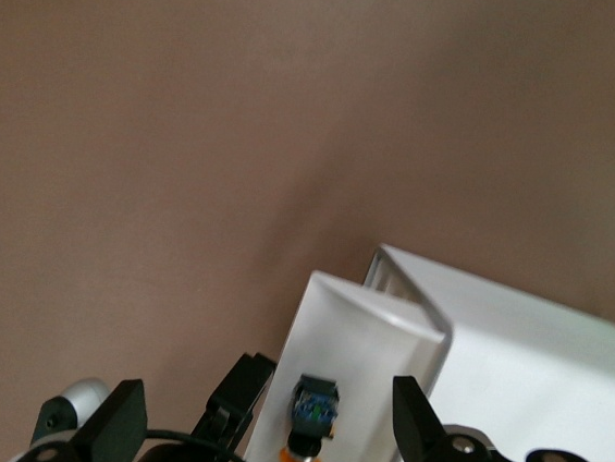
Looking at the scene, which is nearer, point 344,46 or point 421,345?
point 421,345

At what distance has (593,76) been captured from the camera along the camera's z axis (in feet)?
1.767

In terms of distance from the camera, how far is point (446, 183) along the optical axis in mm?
563

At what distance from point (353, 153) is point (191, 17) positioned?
0.853 feet

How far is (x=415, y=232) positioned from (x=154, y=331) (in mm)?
392

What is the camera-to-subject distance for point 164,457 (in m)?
0.326

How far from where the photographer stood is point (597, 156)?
0.561 m

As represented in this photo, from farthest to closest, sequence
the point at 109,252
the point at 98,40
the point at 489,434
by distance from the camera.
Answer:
the point at 109,252 → the point at 98,40 → the point at 489,434

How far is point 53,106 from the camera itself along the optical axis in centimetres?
52.5

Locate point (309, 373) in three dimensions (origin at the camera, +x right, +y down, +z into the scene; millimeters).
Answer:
(2, 124, 368)

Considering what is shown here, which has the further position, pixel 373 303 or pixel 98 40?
pixel 98 40

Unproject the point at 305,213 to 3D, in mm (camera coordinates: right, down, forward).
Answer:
(-3, -24, 566)

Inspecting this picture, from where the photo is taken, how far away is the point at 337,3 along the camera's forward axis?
20.07 inches

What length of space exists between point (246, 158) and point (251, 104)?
6.9 cm

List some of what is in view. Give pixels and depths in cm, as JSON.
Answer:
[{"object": "yellow button", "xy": [311, 420], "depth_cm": 35.9}]

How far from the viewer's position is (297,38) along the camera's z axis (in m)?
0.517

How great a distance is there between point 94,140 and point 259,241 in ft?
0.825

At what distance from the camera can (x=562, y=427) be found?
1.042 feet
